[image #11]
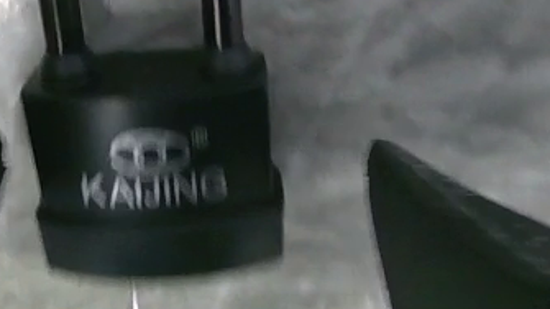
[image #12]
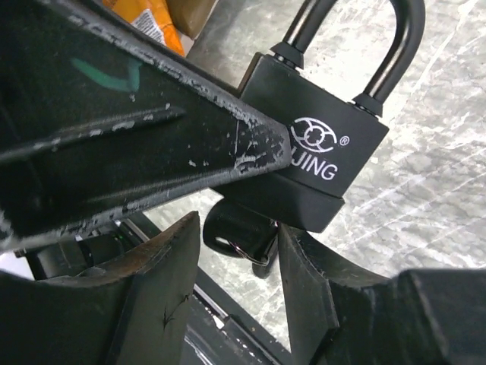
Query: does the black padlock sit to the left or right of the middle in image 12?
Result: Right.
